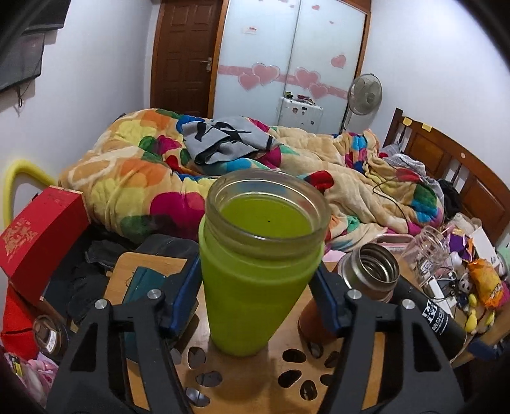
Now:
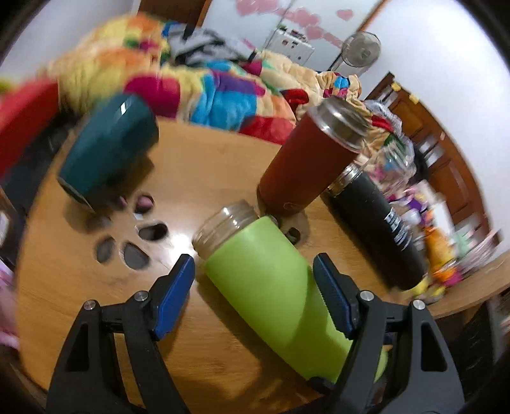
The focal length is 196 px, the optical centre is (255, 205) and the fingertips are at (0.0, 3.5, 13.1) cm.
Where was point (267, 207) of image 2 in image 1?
[308, 340]
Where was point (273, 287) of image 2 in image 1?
out of view
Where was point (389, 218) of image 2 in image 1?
[426, 314]
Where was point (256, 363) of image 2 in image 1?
out of view
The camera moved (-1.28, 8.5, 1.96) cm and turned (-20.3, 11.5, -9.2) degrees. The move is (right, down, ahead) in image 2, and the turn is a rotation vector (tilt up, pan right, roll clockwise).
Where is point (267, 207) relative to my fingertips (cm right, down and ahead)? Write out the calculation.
Same point in image 1: (308, 340)
Lens distortion: too large to triangulate
Depth by eye ≈ 21.3 cm
Right of the camera = (x − centre x) × depth / focal length = (267 − 255) × 21.3 / 196 = 1.3 cm
Down from the camera = (y − centre y) × depth / focal length = (207 − 205) × 21.3 / 196 = 0.2 cm
From the fingertips = (right, down, depth) − fingertips = (1.3, 0.2, 21.3) − (0.0, 3.5, 13.1) = (1.3, -3.3, 8.2) cm
Between the fingers? no
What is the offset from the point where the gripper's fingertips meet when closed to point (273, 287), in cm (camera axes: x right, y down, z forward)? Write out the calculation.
Same point in image 1: out of view, so can't triangulate
Depth by eye ≈ 11.1 cm
Right of the camera ≈ 1.1 cm
Down from the camera ≈ 4.9 cm
From the fingertips = (right, down, depth) − fingertips = (1.1, 4.9, 11.1) − (0.0, 3.5, 13.1) = (1.1, 1.4, -2.0) cm
Between the fingers? yes
